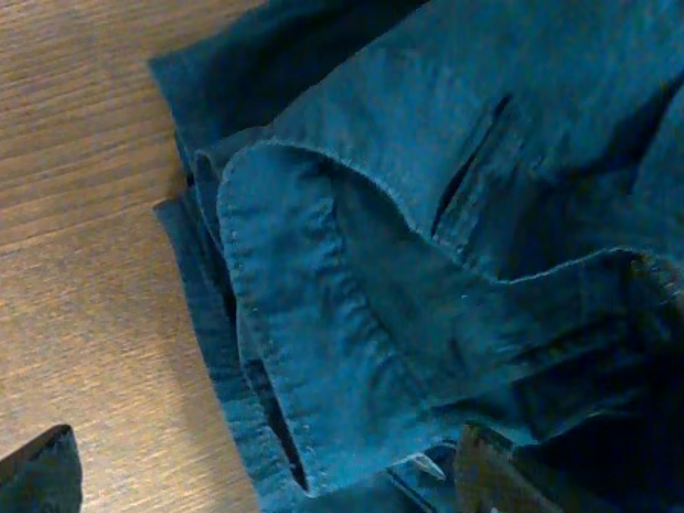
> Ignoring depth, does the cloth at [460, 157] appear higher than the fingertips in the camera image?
Yes.
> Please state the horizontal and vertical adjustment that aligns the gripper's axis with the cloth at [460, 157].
Right by 6.0 cm; up by 3.7 cm.
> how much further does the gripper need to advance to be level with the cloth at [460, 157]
8.4 cm.
